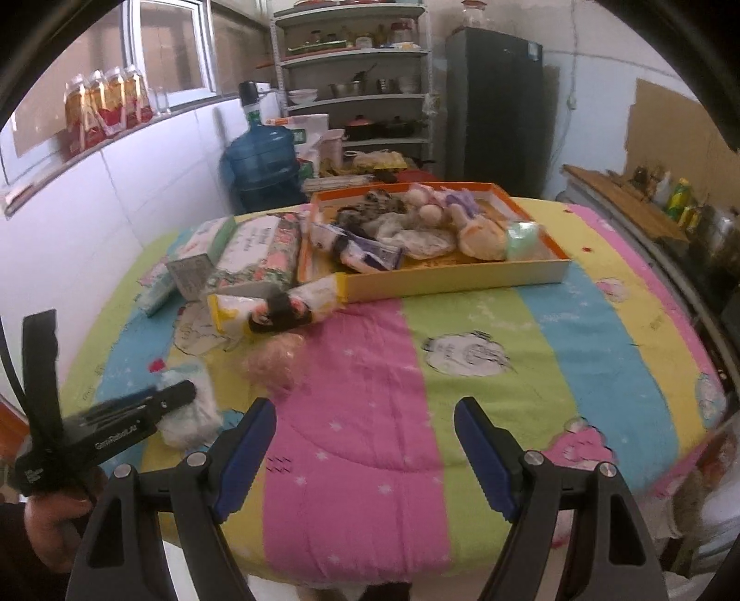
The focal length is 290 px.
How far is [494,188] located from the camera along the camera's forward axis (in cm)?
40.1

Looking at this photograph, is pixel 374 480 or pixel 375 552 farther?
pixel 374 480

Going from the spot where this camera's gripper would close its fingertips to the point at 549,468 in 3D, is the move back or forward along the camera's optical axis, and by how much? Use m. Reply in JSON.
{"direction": "back", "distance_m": 0.066}

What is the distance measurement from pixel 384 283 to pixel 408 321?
0.136 ft

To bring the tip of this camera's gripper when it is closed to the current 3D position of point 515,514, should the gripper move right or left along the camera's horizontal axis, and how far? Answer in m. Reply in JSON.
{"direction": "right", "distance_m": 0.038}

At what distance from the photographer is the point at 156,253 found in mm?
429

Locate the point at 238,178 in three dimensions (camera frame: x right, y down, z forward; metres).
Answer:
(-0.482, -0.544, 0.886)

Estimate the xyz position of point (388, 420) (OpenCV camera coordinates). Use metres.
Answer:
(0.016, 0.070, 0.198)

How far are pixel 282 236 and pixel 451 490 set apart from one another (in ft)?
0.91

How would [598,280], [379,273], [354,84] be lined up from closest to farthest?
[379,273]
[598,280]
[354,84]

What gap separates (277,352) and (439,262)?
20.3 cm

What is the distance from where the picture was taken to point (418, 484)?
0.539 ft

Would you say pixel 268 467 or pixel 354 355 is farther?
pixel 354 355

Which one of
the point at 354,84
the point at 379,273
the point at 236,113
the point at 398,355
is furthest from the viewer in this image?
the point at 354,84

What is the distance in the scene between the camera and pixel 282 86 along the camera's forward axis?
4.245 feet

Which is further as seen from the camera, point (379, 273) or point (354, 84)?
point (354, 84)

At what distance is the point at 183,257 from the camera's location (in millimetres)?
263

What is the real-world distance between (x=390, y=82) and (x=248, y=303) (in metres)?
2.19

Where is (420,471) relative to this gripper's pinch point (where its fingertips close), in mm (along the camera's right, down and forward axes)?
(35, 63, 41)

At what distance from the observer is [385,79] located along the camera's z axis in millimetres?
1493

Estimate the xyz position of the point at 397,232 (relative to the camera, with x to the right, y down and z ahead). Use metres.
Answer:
(0.035, -0.103, 0.308)

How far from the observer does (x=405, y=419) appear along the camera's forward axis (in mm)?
197

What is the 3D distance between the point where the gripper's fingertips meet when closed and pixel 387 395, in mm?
86

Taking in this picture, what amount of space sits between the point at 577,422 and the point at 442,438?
0.12 meters

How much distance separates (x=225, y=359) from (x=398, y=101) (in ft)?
7.36

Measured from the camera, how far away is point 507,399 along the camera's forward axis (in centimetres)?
19.8

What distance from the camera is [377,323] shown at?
0.26m
